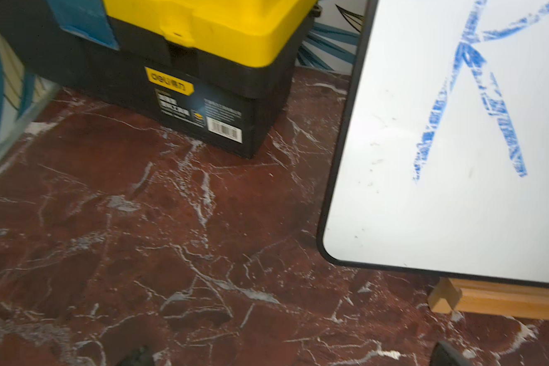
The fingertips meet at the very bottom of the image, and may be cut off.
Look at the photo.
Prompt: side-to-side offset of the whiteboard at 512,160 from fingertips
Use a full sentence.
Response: The left/right gap between the gripper fingers and the whiteboard at 512,160 measures 15.3 cm to the right.

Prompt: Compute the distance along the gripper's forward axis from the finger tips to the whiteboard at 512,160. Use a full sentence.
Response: The fingertips would come level with the whiteboard at 512,160 after a forward move of 12.1 cm.

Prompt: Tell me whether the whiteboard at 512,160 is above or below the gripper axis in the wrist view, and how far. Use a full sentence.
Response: According to the wrist camera, the whiteboard at 512,160 sits relative to the claw's center line at 2.1 cm up.

